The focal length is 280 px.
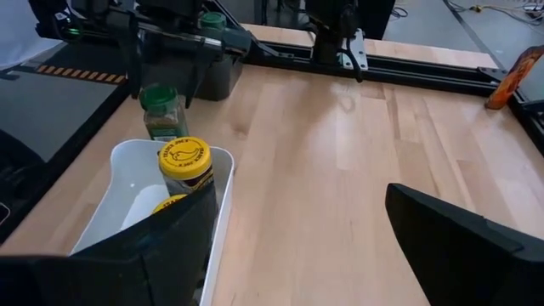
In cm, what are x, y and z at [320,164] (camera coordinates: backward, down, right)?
(-41.1, 1.8, 7.5)

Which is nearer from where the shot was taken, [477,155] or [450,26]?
[477,155]

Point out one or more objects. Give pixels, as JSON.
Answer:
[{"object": "dark bin", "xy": [212, 72]}]

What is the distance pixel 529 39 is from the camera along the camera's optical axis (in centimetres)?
268.0

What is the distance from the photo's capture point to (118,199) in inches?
12.53

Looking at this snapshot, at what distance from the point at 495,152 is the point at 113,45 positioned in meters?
0.77

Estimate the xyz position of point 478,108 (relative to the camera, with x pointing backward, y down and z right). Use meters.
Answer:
(-0.526, -0.084, 0.401)

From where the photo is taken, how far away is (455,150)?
1.459 ft

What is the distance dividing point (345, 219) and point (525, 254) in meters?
0.30

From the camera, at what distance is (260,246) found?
32.2 cm

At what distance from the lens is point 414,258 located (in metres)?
0.09

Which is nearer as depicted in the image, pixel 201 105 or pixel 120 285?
pixel 120 285

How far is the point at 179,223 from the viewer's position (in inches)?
2.96

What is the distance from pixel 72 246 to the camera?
0.31 meters

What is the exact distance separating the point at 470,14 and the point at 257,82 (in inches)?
144.32

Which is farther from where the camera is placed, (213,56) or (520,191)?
(520,191)

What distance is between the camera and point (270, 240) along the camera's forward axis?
0.33 metres

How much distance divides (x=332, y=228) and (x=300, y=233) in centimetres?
4.2
